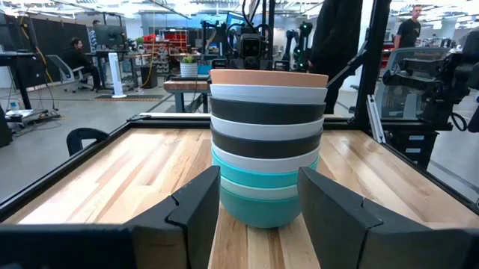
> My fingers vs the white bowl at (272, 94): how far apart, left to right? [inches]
0.8 to the right
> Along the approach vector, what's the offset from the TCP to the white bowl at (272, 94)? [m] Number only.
0.142
